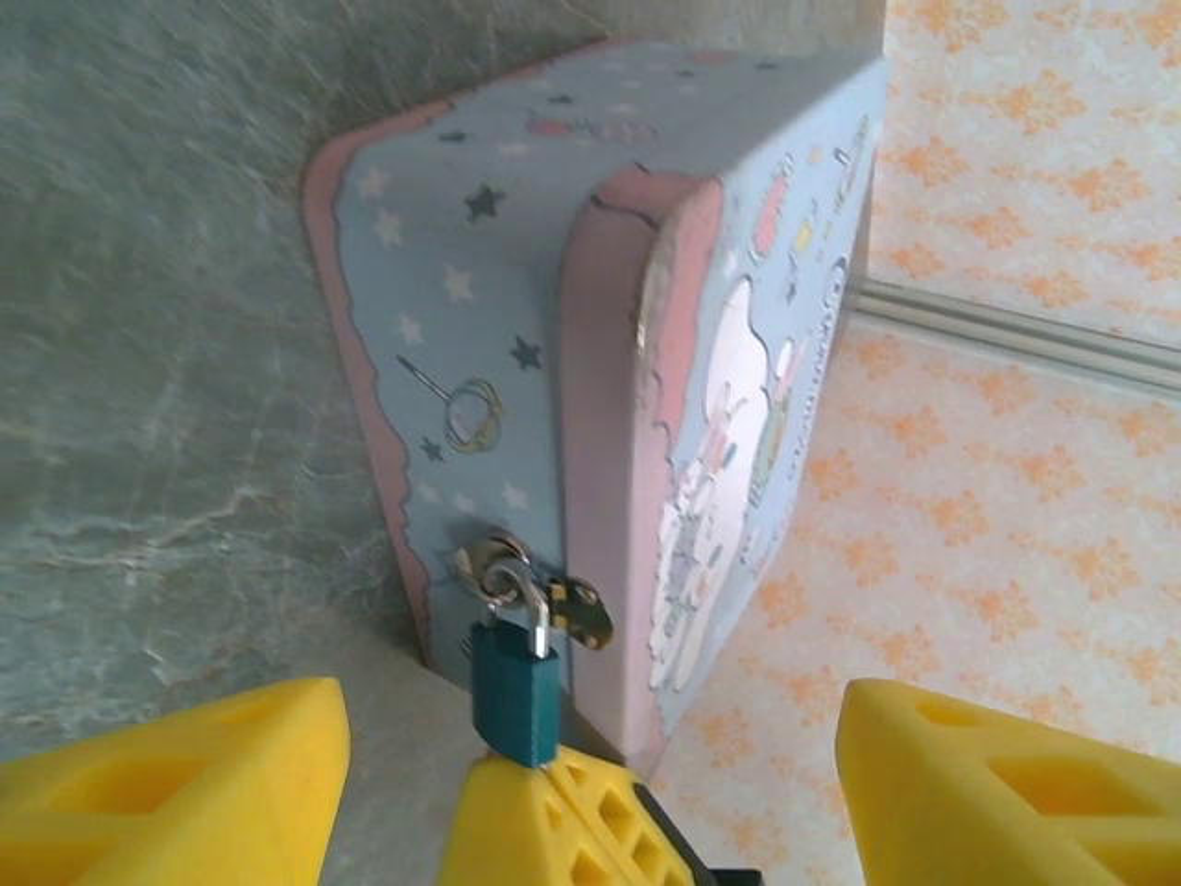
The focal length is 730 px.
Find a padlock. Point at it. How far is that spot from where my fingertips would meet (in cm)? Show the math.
Where the fingertips would meet: pixel (590, 713), depth ≈ 9.4 cm
Padlock: pixel (513, 663), depth ≈ 15.0 cm
Forward = object depth − fingertip depth = 15.0 − 9.4 = 5.6 cm
Right of the fingertips ≈ -1.5 cm
Down from the fingertips ≈ 1.0 cm
Straight-line distance = √(forward² + right² + down²) = √(5.6² + (-1.5)² + 1.0²) = 5.9 cm
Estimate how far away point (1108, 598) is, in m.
0.640
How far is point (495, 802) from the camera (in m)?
0.155
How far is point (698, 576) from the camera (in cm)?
18.3
